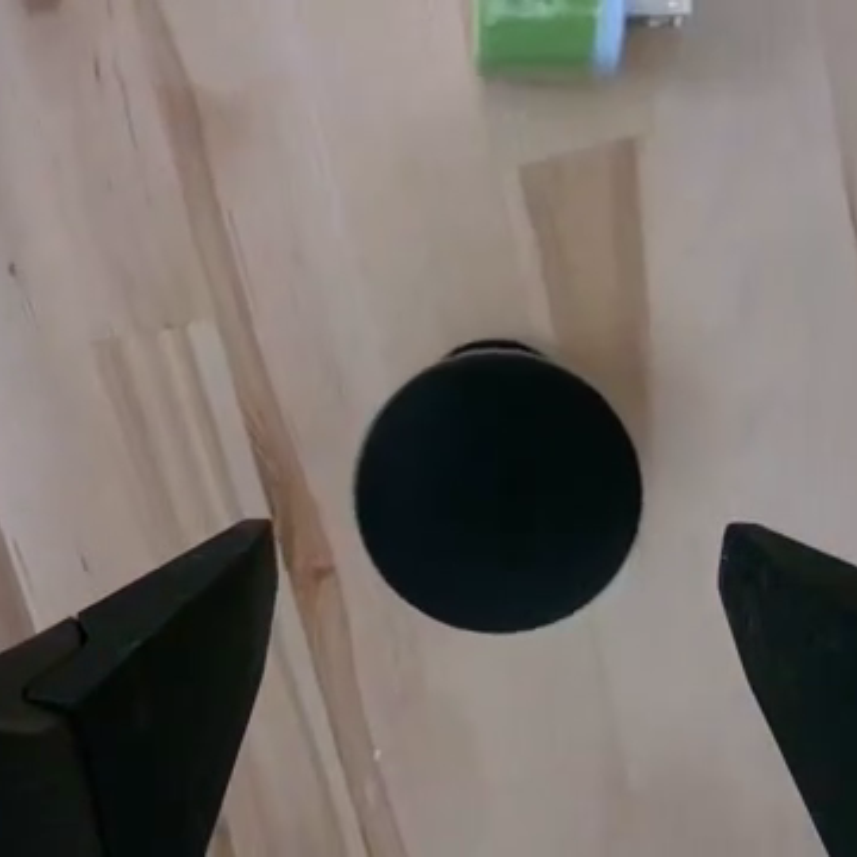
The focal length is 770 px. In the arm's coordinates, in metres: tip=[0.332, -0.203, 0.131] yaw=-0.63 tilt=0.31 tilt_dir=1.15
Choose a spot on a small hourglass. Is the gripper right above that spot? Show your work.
Small hourglass: at (498, 496)
Spot straight below the gripper: (496, 549)
Error right in the picture ~ 0.000 m
Error up in the picture ~ 0.009 m
Picture right, in the arm's axes = (cos(yaw), sin(yaw)) = (cos(-0.63), sin(-0.63)) = (0.808, -0.589)
Picture up, in the arm's axes = (-sin(yaw), cos(yaw)) = (0.589, 0.808)
Move = error right * picture right + error up * picture up = 0.000 * (0.808, -0.589) + 0.009 * (0.589, 0.808) = (0.005, 0.007) m
Goal = tip + move = (0.332, -0.203) + (0.005, 0.007) = (0.337, -0.196) m
Distance to move = sqrt(0.005**2 + 0.007**2) = 0.009 m
Lined up (within 0.02 m)? 0.009 < 0.02, so yes
